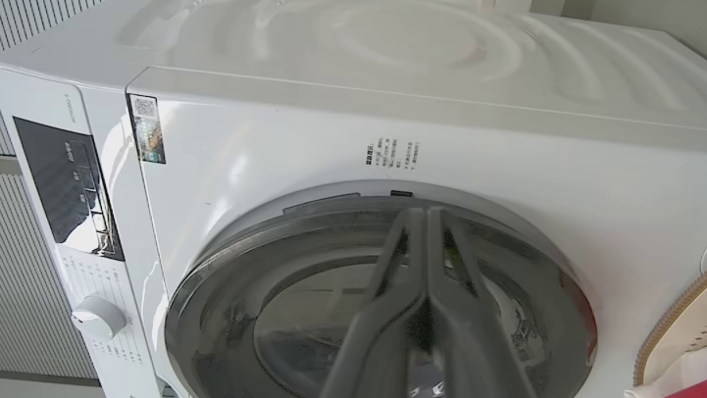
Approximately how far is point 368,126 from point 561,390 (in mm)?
398

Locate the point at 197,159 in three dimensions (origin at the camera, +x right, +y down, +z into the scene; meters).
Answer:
(-0.136, -0.035, 0.440)

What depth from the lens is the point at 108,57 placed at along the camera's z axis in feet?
1.504

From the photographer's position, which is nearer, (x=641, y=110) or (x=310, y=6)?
(x=641, y=110)

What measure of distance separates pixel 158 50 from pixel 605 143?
0.423 meters

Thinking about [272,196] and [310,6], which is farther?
[310,6]

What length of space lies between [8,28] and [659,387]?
1.730 metres

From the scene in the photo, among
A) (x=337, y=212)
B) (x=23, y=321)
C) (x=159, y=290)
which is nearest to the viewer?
(x=337, y=212)

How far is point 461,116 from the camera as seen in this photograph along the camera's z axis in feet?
1.374

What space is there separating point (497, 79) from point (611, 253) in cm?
21.5

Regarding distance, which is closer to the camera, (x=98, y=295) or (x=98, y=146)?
(x=98, y=146)

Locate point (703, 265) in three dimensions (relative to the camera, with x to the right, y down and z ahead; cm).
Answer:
(36.6, 7.1, 46.7)

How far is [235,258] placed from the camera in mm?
459

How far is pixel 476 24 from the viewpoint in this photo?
2.223 ft

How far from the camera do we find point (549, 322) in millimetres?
494

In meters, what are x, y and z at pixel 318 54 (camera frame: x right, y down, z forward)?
(-0.037, -0.150, 0.505)

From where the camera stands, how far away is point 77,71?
0.431 metres

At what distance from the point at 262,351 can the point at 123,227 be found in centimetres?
21.5

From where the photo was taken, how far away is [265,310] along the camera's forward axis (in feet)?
1.780

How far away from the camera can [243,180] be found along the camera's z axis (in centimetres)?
45.0

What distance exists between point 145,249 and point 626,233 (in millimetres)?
477

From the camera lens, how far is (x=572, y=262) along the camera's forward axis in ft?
1.564

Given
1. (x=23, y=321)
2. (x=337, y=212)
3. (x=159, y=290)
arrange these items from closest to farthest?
1. (x=337, y=212)
2. (x=159, y=290)
3. (x=23, y=321)
